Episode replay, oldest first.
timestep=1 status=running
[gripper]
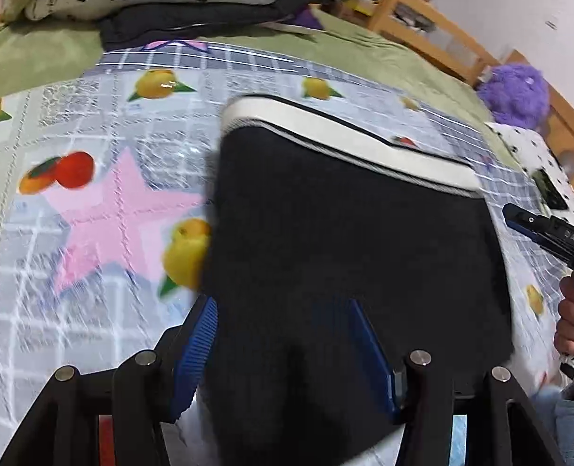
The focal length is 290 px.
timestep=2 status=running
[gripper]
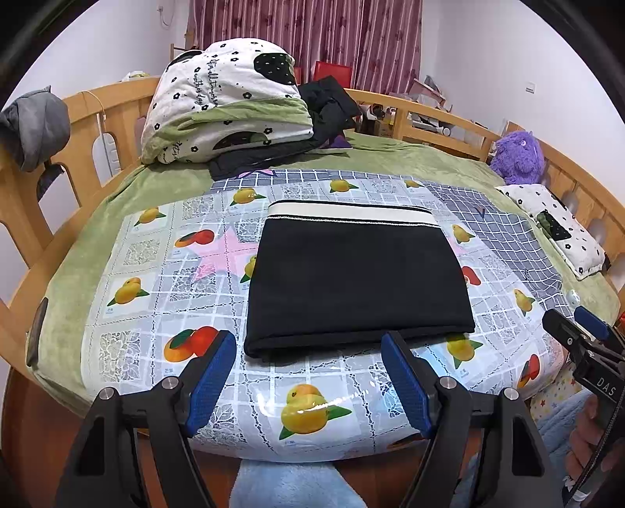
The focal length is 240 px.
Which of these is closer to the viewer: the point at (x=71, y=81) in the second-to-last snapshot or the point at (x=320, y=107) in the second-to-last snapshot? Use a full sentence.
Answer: Out of the point at (x=71, y=81) in the second-to-last snapshot and the point at (x=320, y=107) in the second-to-last snapshot, closest to the camera is the point at (x=71, y=81) in the second-to-last snapshot.
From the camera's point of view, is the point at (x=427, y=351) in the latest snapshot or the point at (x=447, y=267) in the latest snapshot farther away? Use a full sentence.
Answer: Measured from the camera, the farther of the point at (x=447, y=267) in the latest snapshot and the point at (x=427, y=351) in the latest snapshot is the point at (x=447, y=267) in the latest snapshot.
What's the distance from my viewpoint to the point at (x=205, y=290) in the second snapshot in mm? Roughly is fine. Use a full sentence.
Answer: The point at (x=205, y=290) in the second snapshot sits 343 millimeters from the camera.
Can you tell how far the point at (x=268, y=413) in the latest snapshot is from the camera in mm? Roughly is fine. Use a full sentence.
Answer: The distance from the camera to the point at (x=268, y=413) in the latest snapshot is 232 millimeters.
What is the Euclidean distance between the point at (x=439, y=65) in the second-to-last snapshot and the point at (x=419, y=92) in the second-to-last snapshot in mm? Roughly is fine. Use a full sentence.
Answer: Measured point to point, the point at (x=439, y=65) in the second-to-last snapshot and the point at (x=419, y=92) in the second-to-last snapshot are 644 millimeters apart.
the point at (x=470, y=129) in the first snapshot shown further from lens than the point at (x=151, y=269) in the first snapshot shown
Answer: Yes.
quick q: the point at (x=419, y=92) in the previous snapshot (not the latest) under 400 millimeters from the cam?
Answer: No.
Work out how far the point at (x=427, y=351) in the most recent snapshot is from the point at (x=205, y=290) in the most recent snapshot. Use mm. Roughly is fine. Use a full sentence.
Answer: The distance from the point at (x=427, y=351) in the most recent snapshot to the point at (x=205, y=290) in the most recent snapshot is 337 millimeters.
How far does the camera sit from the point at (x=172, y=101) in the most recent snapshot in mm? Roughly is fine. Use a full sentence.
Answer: The point at (x=172, y=101) in the most recent snapshot appears at a camera distance of 547 millimeters.
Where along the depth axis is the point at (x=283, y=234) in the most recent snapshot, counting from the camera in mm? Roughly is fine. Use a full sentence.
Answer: The point at (x=283, y=234) in the most recent snapshot sits 394 millimeters from the camera.
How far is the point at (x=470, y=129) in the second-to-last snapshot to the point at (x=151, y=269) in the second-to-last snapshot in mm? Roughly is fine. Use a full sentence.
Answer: The segment joining the point at (x=470, y=129) in the second-to-last snapshot and the point at (x=151, y=269) in the second-to-last snapshot has a length of 888 millimeters.
